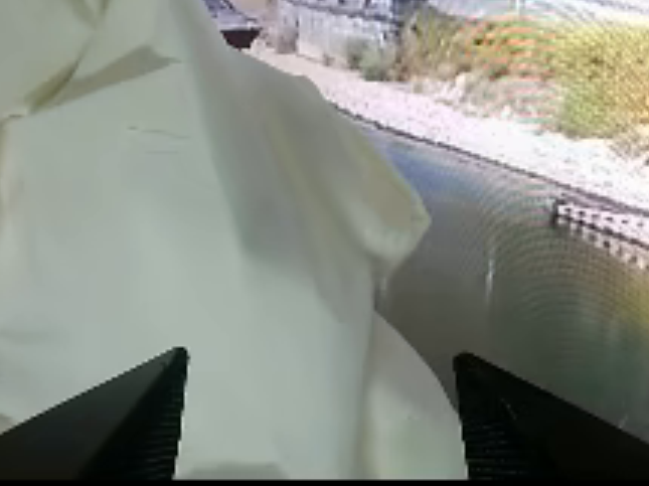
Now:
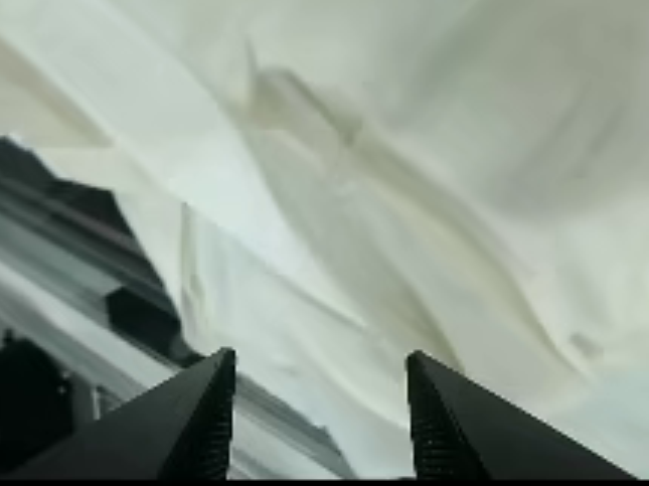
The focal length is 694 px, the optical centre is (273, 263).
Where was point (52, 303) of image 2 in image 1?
out of view
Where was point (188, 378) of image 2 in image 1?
on the gripper
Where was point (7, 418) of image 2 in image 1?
out of view
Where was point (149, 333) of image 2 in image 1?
out of view
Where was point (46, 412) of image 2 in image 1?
out of view
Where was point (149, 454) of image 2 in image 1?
on the gripper
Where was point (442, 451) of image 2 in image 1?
on the gripper
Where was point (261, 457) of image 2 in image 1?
out of view
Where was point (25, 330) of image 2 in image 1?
out of view
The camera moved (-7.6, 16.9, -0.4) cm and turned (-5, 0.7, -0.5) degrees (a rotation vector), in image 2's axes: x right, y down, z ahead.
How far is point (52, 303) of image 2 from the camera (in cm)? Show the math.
Same point in image 1: out of view, so can't triangulate
Depth ≈ 68.8 cm
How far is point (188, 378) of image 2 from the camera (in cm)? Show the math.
Same point in image 1: it moves with the camera, so can't triangulate
Depth ≈ 14.5 cm
